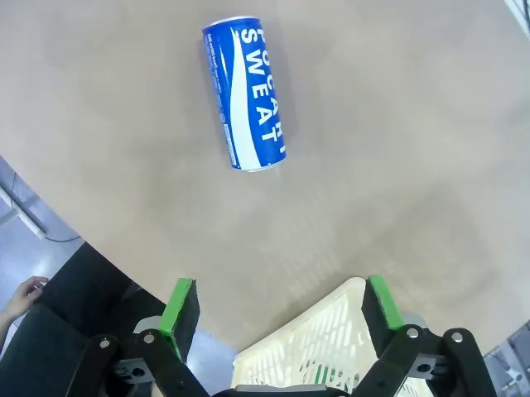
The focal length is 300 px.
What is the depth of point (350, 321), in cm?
30.6
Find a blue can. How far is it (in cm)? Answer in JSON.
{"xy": [234, 40], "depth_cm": 21.3}
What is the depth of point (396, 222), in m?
0.319
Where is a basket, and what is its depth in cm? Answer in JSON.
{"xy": [325, 346], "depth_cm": 31.1}
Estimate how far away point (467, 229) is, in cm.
31.4
